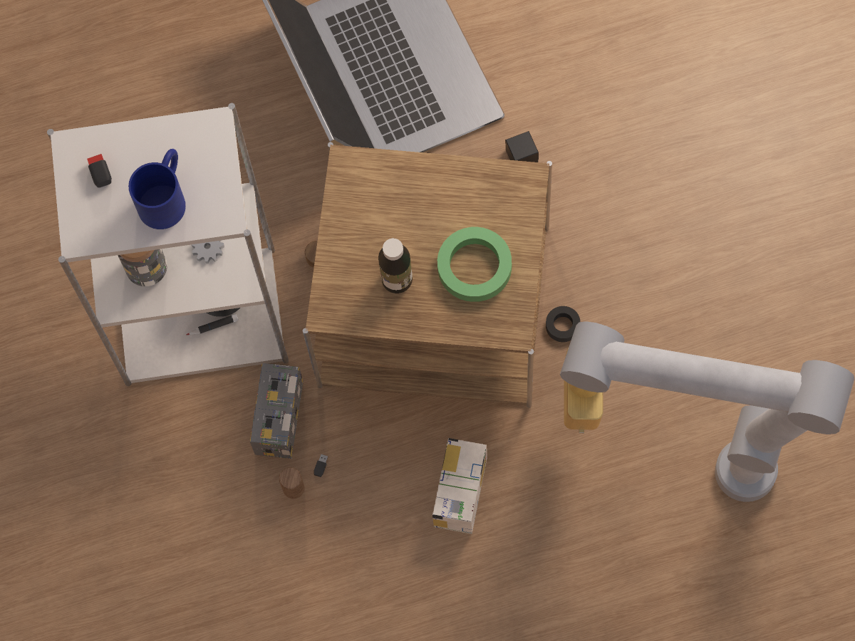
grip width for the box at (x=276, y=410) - 0.2 feet
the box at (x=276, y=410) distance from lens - 11.5 feet
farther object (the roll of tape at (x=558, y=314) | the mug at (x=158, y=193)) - the roll of tape
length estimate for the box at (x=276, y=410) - 0.5 feet
